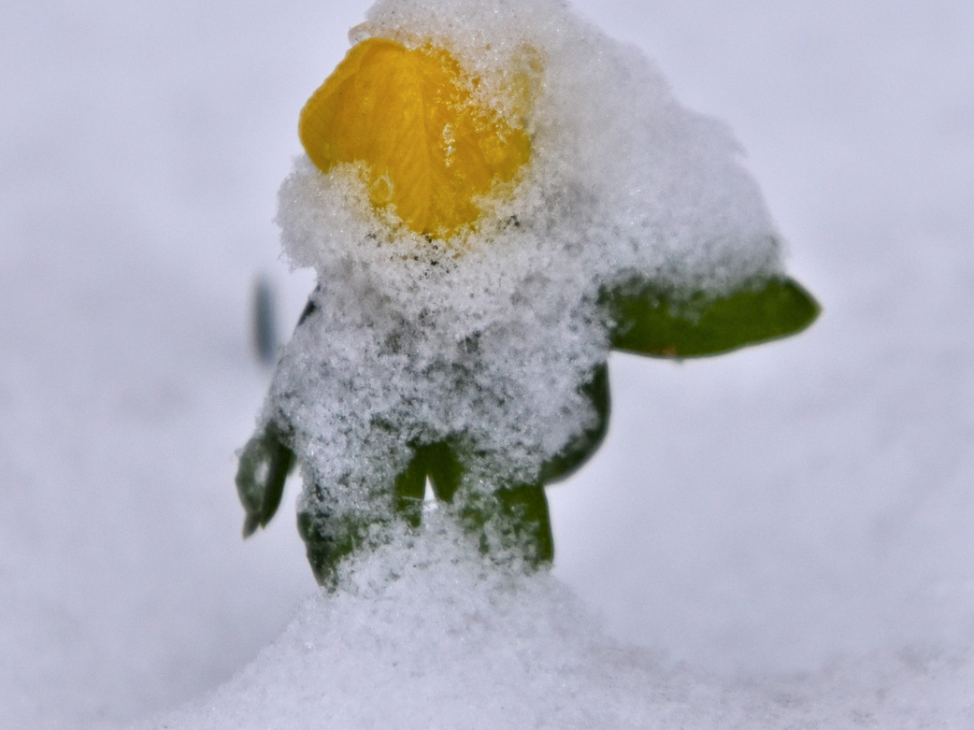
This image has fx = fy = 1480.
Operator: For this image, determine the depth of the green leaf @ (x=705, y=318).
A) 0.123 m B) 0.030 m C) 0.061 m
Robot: A
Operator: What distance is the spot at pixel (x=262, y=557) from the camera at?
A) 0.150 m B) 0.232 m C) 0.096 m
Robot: A
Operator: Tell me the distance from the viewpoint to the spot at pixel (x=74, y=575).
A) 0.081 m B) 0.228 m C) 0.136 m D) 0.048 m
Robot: C
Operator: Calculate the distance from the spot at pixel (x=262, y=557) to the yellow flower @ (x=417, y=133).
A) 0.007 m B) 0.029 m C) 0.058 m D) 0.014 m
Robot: C
